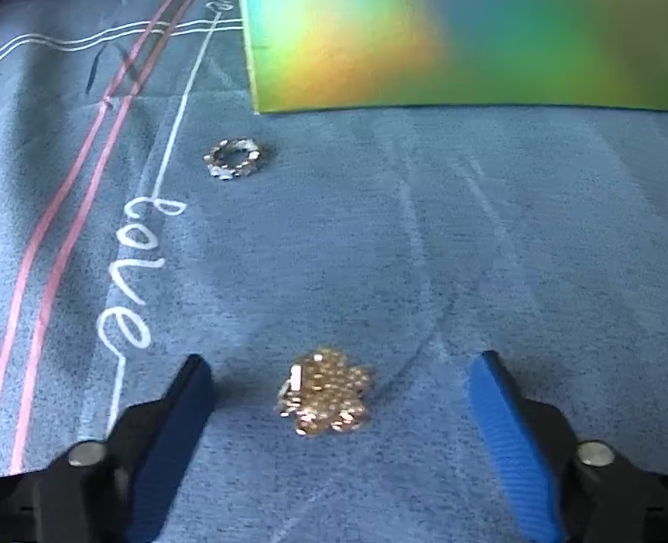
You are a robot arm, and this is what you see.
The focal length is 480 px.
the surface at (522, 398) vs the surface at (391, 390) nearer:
The surface at (522, 398).
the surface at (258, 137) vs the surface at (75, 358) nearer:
The surface at (75, 358).
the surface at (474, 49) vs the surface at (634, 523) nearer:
The surface at (634, 523).
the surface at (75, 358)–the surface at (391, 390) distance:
9.5 cm.
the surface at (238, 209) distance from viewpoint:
16.8 cm.
